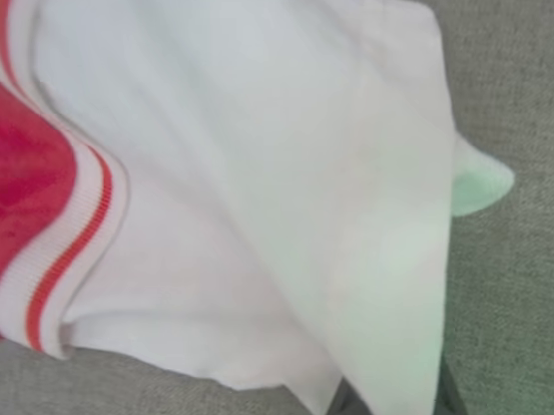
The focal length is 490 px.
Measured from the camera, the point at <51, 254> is 12.4 cm away.
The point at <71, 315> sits 12.4 cm from the camera.
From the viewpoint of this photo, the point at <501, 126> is 11.0 cm away.
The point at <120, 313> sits 12.2 cm from the camera.
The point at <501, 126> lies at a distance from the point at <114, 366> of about 11.2 cm.
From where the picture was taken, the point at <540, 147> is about 10.6 cm away.
